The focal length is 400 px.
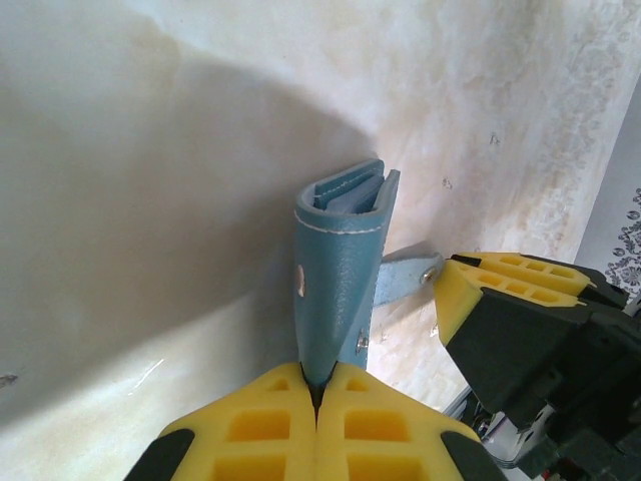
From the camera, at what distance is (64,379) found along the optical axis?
8.6 centimetres

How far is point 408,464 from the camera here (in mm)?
57

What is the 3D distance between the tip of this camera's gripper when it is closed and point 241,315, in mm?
36

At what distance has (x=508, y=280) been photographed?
17.7 cm

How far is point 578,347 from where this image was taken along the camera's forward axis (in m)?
0.150

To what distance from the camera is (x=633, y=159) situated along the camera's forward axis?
1.847ft

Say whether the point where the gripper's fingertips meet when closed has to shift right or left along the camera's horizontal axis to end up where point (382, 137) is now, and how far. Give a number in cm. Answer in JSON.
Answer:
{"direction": "right", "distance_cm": 2.4}

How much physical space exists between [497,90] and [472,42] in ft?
0.141

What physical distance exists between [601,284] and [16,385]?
0.220m

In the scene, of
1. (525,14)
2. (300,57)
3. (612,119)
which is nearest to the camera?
(300,57)

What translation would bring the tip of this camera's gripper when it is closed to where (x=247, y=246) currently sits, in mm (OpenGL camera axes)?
(-20, 34, -18)

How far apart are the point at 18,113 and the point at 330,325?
6.7 centimetres

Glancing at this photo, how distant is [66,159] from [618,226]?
72.6 centimetres

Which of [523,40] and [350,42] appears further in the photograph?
[523,40]

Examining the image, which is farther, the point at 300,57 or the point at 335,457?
the point at 300,57

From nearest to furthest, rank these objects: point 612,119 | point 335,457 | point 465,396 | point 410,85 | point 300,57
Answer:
point 335,457 → point 300,57 → point 410,85 → point 465,396 → point 612,119

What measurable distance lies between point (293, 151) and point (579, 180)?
432mm

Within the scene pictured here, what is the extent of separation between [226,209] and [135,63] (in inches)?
1.55

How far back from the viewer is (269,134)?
0.105 metres

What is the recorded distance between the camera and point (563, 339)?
14.8 centimetres

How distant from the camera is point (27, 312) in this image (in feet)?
0.250

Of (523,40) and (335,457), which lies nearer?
(335,457)

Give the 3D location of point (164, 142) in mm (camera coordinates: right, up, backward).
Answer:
(-33, 22, -86)

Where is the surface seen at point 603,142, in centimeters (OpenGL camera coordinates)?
(34.1, 11.9, -45.8)

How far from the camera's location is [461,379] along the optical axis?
12.69 inches

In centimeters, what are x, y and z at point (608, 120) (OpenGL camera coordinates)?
(33.1, 13.8, -43.7)

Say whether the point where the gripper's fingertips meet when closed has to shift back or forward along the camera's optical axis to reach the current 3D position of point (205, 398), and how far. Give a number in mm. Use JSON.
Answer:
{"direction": "forward", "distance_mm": 25}
